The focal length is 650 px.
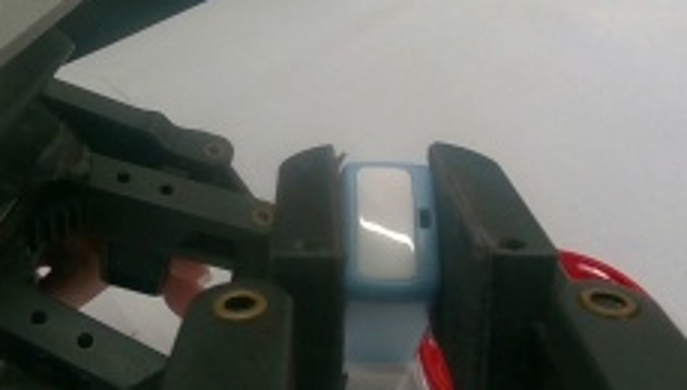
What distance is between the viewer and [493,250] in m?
0.073

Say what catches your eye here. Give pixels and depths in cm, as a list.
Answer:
- block (385, 232): 9.1 cm

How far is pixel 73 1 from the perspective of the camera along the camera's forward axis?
0.108m

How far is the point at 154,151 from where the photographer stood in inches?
6.25

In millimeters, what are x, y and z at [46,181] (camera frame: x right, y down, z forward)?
(-64, -3, 138)

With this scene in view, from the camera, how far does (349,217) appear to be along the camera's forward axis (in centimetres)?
9.2

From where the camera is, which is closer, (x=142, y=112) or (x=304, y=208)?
(x=304, y=208)

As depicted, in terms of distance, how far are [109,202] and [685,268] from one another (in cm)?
19.6

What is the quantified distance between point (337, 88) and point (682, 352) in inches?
12.79

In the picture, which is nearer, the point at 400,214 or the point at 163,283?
the point at 400,214

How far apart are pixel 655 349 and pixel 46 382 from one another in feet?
0.349

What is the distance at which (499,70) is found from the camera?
35.8 cm

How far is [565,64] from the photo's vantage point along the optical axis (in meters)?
0.351

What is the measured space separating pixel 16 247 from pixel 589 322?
114 mm

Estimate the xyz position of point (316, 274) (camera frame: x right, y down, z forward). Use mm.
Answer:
(-3, 9, 74)

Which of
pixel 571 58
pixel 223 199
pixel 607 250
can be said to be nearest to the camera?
pixel 223 199

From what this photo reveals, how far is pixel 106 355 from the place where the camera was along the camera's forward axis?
0.124 metres

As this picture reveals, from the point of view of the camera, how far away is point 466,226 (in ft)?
0.261
